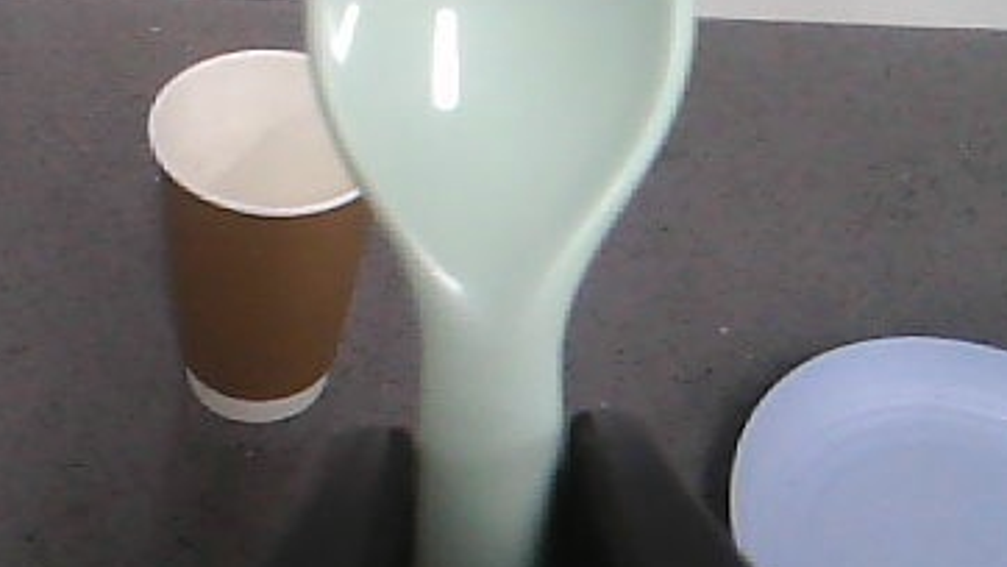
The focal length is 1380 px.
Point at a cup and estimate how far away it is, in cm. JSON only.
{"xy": [268, 220], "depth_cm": 46.1}
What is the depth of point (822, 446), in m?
0.571
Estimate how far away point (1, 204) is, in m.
0.619
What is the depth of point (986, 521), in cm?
56.2
